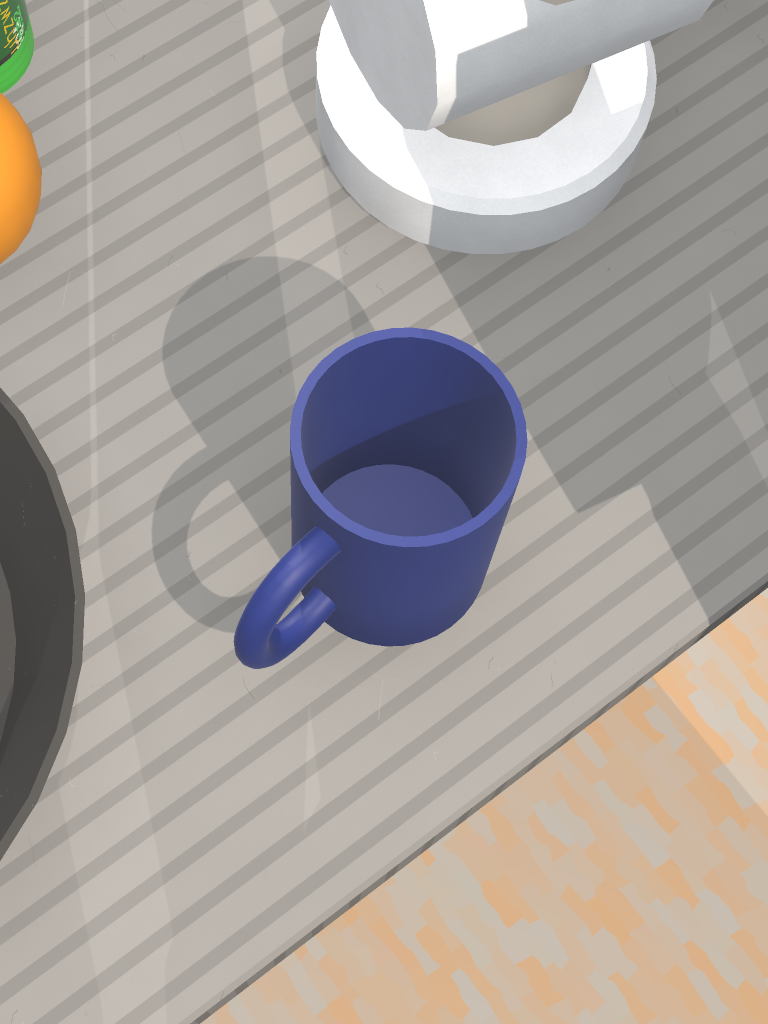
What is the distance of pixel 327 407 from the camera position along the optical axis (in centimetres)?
47.4

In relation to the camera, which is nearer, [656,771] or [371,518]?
[371,518]

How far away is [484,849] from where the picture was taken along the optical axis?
1.20 metres

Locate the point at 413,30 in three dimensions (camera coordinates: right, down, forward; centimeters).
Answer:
(0.9, -14.1, 47.2)

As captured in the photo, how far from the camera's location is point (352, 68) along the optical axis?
0.56 metres

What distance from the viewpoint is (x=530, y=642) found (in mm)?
528

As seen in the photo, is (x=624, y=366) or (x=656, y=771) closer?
(x=624, y=366)

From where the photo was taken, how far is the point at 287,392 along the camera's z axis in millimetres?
554

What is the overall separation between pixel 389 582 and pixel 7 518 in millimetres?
135

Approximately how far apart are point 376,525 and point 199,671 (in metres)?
0.07

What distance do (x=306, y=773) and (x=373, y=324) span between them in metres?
0.16

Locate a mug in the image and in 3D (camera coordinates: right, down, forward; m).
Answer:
[390,471], at (0.002, -0.014, 0.542)

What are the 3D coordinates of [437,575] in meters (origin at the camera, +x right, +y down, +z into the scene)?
(0.015, 0.018, 0.459)

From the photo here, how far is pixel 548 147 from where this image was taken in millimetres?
552

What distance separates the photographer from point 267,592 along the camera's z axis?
0.44m

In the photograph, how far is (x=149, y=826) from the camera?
502 millimetres

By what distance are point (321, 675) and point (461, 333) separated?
13.2 cm

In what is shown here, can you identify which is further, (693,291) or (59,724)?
(693,291)
